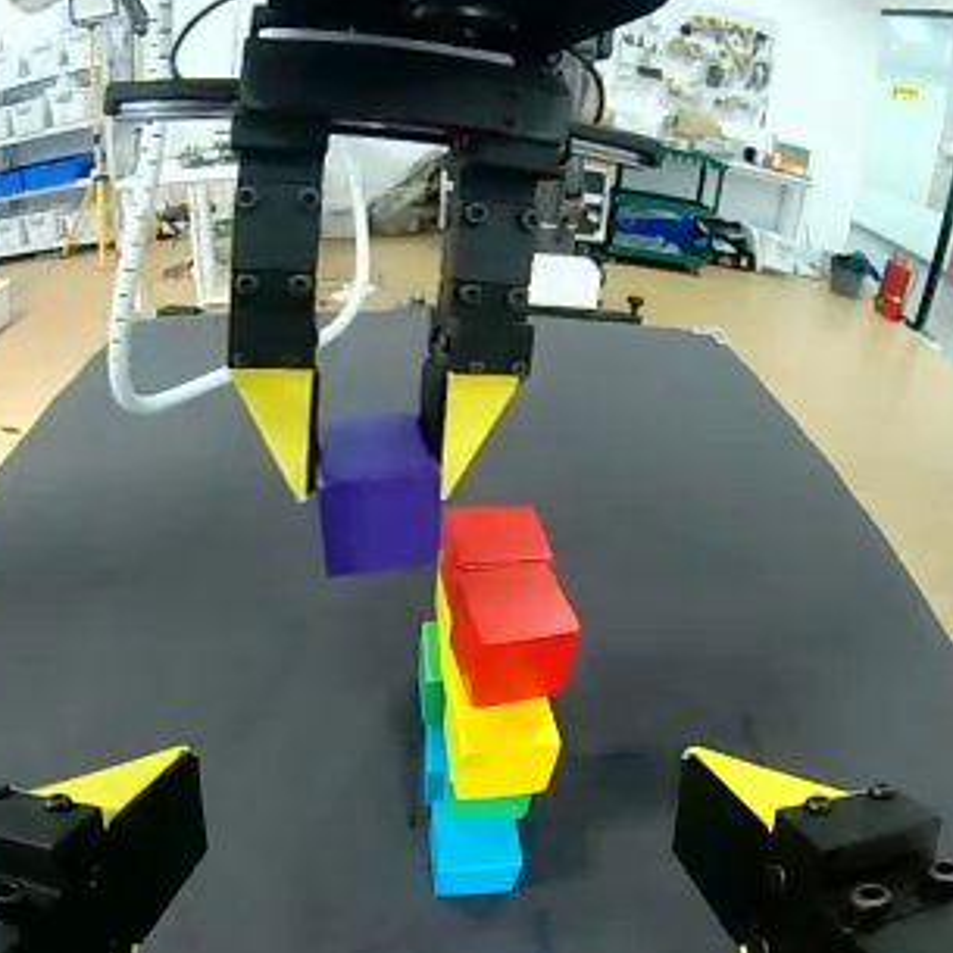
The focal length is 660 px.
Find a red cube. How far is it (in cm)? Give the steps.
Pixel: (517, 629)
Endpoints: (507, 567), (523, 697)
Span in pixels = √((523 - 507)² + (697 - 567)²) = 131 px
Actual span ≈ 4.0 cm
Depth = focal length × actual span / span in pixels = 660 × 4.0 / 131 = 20.2 cm
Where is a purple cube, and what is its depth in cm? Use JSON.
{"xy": [376, 470], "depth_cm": 16.5}
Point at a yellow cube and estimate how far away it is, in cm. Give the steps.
Pixel: (501, 745)
Endpoints: (447, 714), (550, 707)
Span in pixels = √((550 - 447)² + (714 - 707)²) = 103 px
Actual span ≈ 3.2 cm
Depth = focal length × actual span / span in pixels = 660 × 3.2 / 103 = 20.5 cm
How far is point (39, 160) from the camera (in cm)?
321.4
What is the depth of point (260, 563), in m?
0.367
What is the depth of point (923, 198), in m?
3.316
